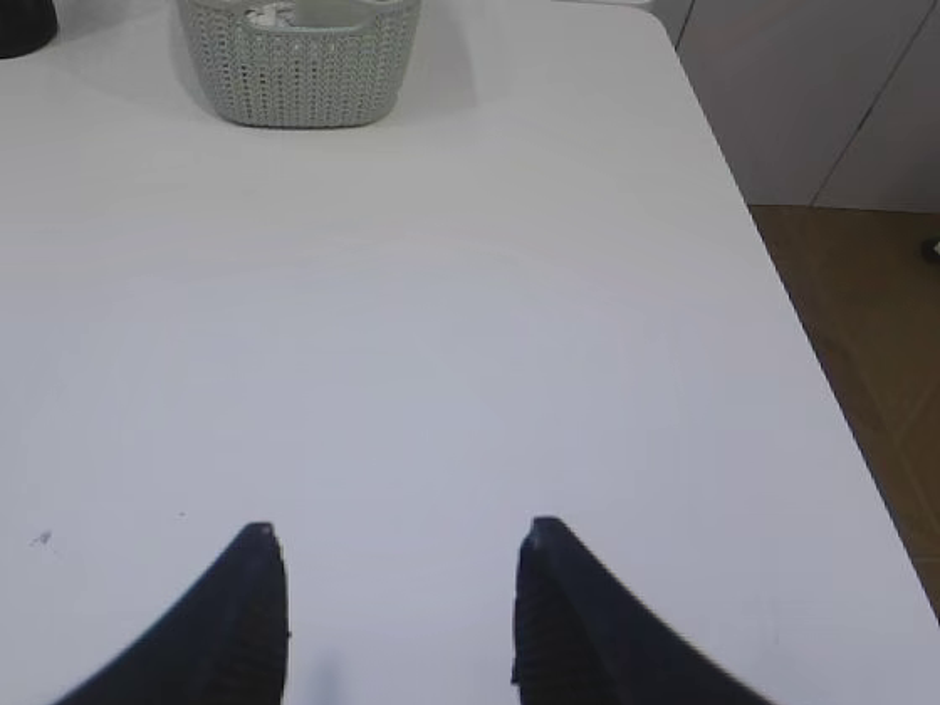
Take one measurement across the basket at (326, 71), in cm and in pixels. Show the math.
True span ≈ 13.1 cm
Edges: (195, 63), (407, 63)
Span in the image = 407 - 195 = 212 px
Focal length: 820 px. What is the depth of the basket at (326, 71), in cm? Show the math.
Depth = focal length × true span / span in the image = 820 × 13.1 / 212 = 50.7 cm
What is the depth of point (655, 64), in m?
0.636
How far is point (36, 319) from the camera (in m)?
0.424
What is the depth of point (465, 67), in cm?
61.1
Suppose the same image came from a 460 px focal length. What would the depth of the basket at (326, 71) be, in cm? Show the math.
Depth = focal length × true span / span in the image = 460 × 13.1 / 212 = 28.4 cm
